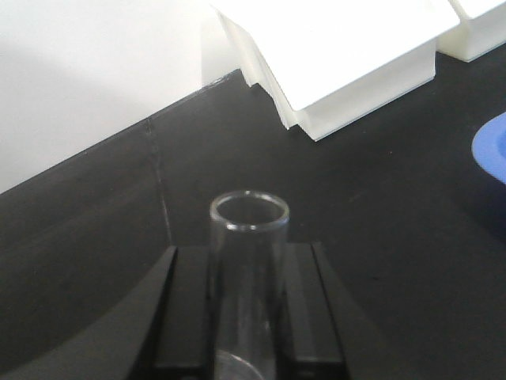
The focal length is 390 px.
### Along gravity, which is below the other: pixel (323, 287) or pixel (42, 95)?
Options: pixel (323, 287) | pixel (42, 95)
pixel (42, 95)

